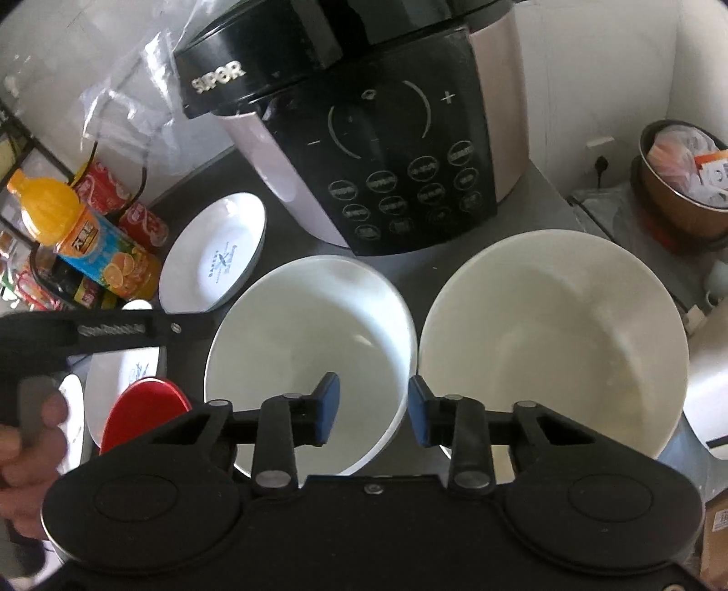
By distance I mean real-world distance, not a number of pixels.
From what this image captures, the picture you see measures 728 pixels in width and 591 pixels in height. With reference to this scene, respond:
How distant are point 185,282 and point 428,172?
348 millimetres

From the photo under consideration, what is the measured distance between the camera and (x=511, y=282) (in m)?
0.20

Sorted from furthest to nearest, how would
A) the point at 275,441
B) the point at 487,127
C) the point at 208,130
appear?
1. the point at 208,130
2. the point at 487,127
3. the point at 275,441

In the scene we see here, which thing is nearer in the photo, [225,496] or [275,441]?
[225,496]

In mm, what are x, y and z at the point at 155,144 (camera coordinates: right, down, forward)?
(-338, -242, 405)

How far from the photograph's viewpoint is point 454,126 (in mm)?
177

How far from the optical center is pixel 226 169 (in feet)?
1.54

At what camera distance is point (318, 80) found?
0.458 ft

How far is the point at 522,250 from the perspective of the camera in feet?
0.63

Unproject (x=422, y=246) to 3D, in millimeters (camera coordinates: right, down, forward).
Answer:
(39, -43, 265)

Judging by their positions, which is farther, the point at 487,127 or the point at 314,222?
the point at 314,222

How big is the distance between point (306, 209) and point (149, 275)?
320mm

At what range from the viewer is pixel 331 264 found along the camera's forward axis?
8.91 inches

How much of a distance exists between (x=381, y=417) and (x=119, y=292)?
1.389 ft

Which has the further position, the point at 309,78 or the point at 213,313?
the point at 213,313

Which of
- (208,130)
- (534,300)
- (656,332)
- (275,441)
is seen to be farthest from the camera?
(208,130)

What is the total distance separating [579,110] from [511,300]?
0.57 meters

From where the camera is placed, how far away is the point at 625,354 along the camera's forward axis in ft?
0.57

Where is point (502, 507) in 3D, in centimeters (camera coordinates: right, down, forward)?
(2.2, 3.6, 4.7)

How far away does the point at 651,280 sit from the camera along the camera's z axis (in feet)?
0.49

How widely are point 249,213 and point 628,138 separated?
816 millimetres

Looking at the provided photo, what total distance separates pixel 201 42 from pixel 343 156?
10.8 cm

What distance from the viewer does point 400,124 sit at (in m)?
0.17
